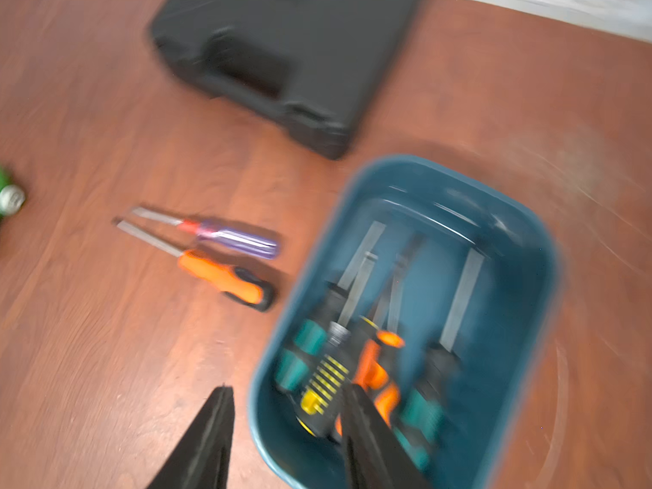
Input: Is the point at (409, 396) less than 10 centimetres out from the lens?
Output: No.
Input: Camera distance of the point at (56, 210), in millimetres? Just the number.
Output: 286
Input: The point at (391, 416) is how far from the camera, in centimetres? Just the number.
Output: 24.9
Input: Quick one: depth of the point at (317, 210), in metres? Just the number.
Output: 0.293
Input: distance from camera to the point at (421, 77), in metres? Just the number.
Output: 0.328
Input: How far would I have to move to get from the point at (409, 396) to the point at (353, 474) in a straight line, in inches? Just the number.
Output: 7.4
